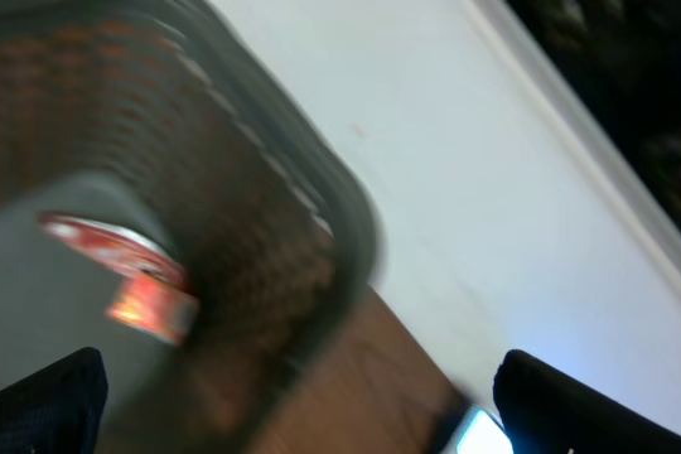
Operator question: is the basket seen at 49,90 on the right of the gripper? no
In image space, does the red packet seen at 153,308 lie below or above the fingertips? above
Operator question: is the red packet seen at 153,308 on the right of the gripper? no
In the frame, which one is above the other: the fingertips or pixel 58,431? the fingertips
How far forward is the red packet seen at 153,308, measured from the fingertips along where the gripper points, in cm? 27.1 cm
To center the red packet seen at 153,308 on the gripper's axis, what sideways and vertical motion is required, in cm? left 15.0 cm, then down 18.9 cm
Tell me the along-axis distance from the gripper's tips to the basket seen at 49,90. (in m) 0.267 m
